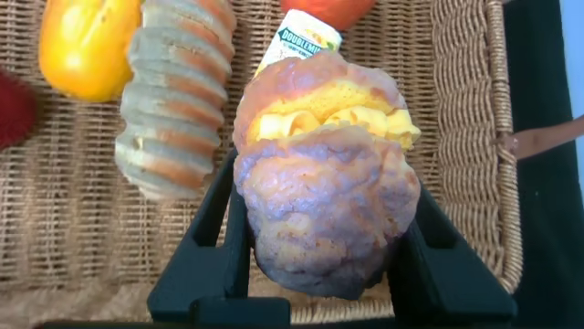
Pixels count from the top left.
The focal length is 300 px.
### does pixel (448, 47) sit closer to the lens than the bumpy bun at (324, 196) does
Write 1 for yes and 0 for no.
0

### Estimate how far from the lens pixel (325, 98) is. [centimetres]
8.6 centimetres

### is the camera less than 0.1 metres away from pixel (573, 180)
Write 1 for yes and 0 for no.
0

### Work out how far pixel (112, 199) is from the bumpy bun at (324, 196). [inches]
7.4 inches

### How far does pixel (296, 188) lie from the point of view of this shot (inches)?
3.0 inches

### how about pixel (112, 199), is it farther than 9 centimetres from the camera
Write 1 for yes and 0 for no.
1

